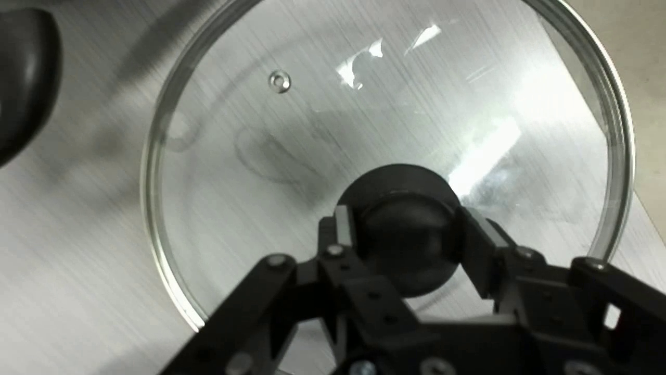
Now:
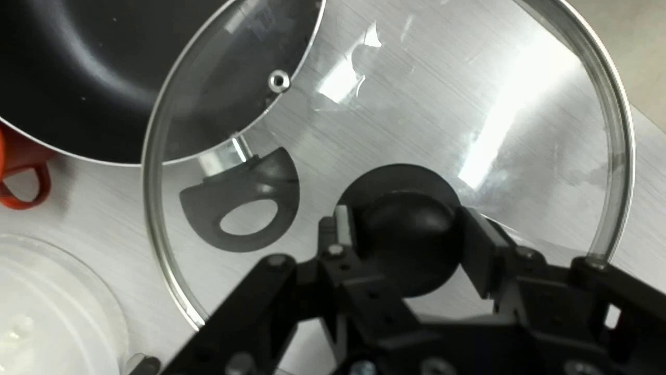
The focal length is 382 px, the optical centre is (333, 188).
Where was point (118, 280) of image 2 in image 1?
out of view
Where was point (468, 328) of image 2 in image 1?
on the gripper
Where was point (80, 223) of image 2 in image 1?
out of view
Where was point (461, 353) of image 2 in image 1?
on the gripper
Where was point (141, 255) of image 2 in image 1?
out of view
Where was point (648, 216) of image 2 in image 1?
hidden
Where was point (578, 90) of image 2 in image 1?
[553, 117]
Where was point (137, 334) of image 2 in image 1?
out of view
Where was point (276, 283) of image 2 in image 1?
on the gripper
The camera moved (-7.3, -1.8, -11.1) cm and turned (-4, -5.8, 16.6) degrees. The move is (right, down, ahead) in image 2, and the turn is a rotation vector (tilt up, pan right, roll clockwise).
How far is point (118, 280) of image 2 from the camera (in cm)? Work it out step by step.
Match in image 1: out of view, so can't triangulate
Depth ~ 40.0 cm
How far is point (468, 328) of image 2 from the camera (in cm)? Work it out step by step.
Match in image 1: it moves with the camera, so can't triangulate
Depth ~ 9.5 cm
